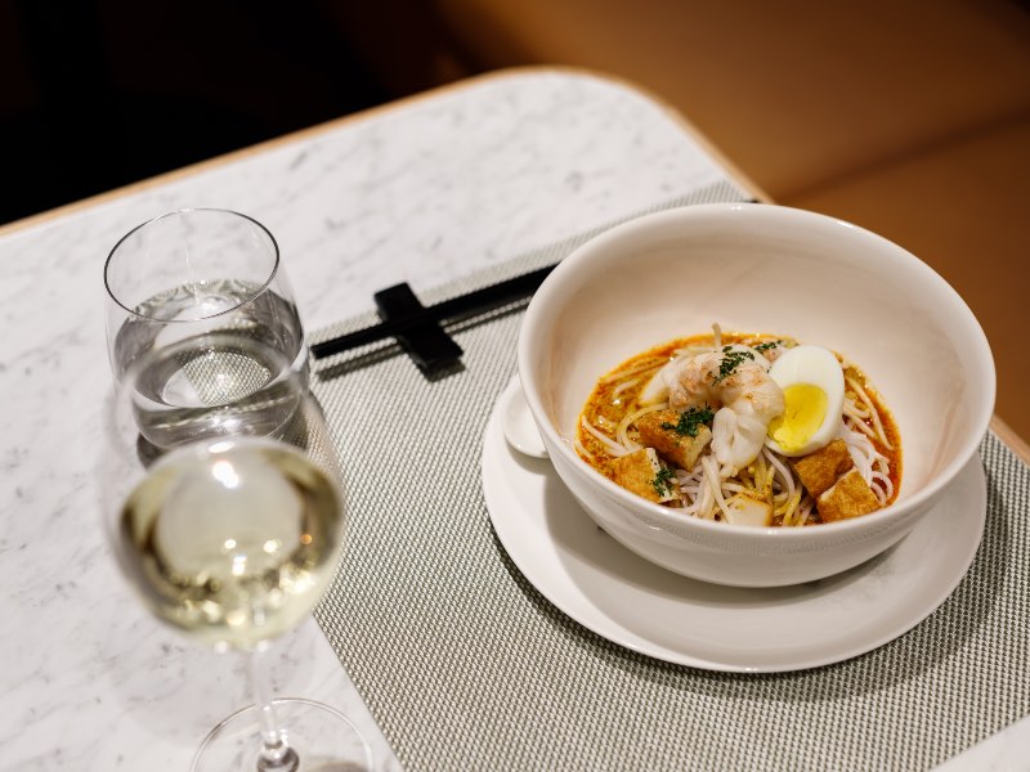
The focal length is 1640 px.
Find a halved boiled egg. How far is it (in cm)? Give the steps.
Pixel: (806, 400)
Edge pixels: (798, 454), (815, 346)
Size in pixels = √((815 - 798)² + (454 - 346)²) = 109 px
Physical size ≈ 4.8 cm
Depth = focal length · physical size / size in pixels = 1640 · 4.8 / 109 = 72.2 cm
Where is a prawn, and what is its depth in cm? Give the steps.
Pixel: (729, 400)
Edge pixels: (706, 353), (756, 457)
Size in pixels = √((756 - 706)² + (457 - 353)²) = 115 px
Physical size ≈ 5.0 cm
Depth = focal length · physical size / size in pixels = 1640 · 5.0 / 115 = 71.3 cm
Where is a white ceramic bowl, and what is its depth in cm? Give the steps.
Pixel: (778, 301)
Edge pixels: (523, 332), (990, 398)
Size in pixels = √((990 - 523)² + (398 - 332)²) = 472 px
Physical size ≈ 21.8 cm
Depth = focal length · physical size / size in pixels = 1640 · 21.8 / 472 = 75.7 cm
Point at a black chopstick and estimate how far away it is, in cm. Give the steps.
Pixel: (438, 312)
Edge pixels: (312, 353), (551, 270)
Size in pixels = √((551 - 312)² + (353 - 270)²) = 253 px
Physical size ≈ 12.9 cm
Depth = focal length · physical size / size in pixels = 1640 · 12.9 / 253 = 83.6 cm
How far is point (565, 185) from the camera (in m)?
0.935
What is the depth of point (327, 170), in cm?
94.4
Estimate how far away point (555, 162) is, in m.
0.954
